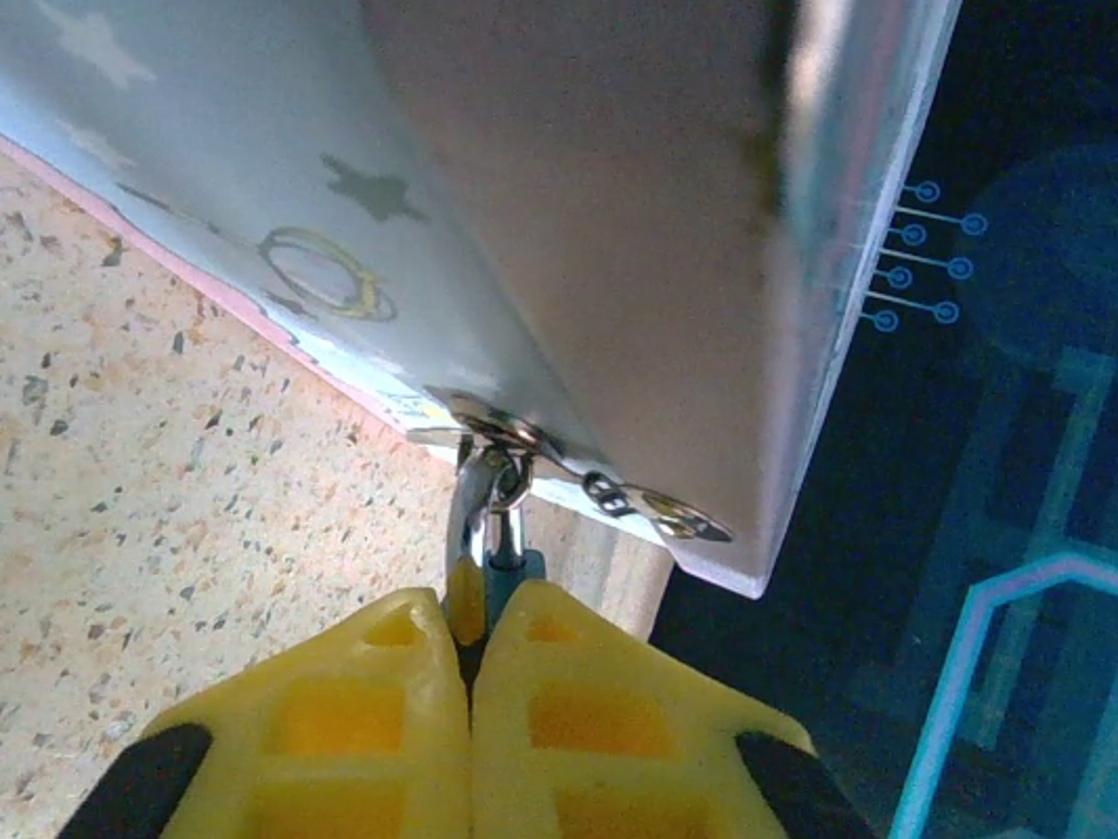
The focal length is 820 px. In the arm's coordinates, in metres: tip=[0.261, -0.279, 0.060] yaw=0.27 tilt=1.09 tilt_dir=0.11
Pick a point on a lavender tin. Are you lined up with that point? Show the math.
Lavender tin: pixel (420, 89)
Where the gripper would land if lowered vertically: (160, 492)
Offset right in the image ≈ -0.001 m
Offset up in the image ≈ 0.064 m
Image right, in the arm's axes = (cos(yaw), sin(yaw)) = (cos(0.27), sin(0.27)) = (0.964, 0.267)
Image up, in the arm's axes = (-sin(yaw), cos(yaw)) = (-0.267, 0.964)
Move = offset right × image right + offset up × image up = -0.001 × (0.964, 0.267) + 0.064 × (-0.267, 0.964) = (-0.018, 0.061) m
New position = tip + move = (0.261, -0.279) + (-0.018, 0.061) = (0.243, -0.218) m
Distance to move = √((-0.018)² + 0.061²) = 0.064 m
Lined up (within 0.02 m)? 0.064 ≥ 0.02, so no
